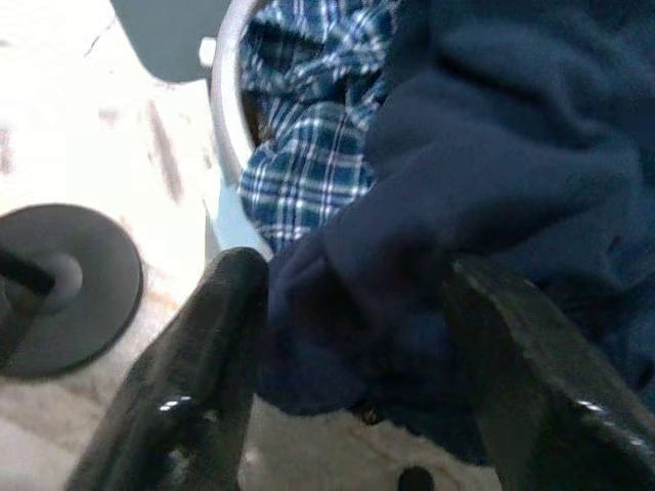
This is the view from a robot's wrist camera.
* **the blue plaid shirt at pixel (307, 154) depth:** 7.2 in
* **distance camera to the spot at (258, 455):** 26.8 in
* **3D distance between the spot at (500, 21) and the blue plaid shirt at pixel (307, 154):** 3.5 in
* **depth of the spot at (47, 385):** 25.8 in
